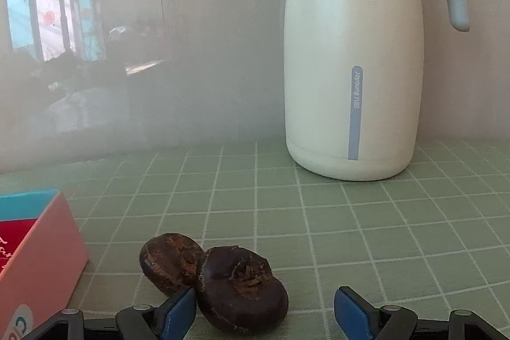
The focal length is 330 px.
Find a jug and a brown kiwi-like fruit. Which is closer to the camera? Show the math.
Jug: at (353, 14), depth ≈ 20.5 cm
Brown kiwi-like fruit: at (242, 297), depth ≈ 15.0 cm
Depths: 15.0 < 20.5
Answer: brown kiwi-like fruit
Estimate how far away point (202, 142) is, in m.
0.394
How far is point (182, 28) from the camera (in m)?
0.318
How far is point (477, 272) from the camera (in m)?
0.178
